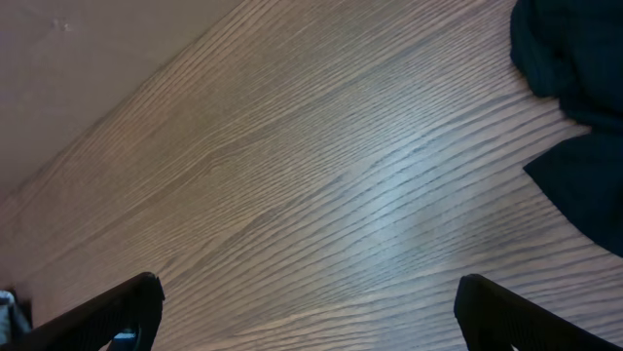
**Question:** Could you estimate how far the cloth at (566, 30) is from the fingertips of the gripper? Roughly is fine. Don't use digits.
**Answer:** Twenty-nine centimetres.

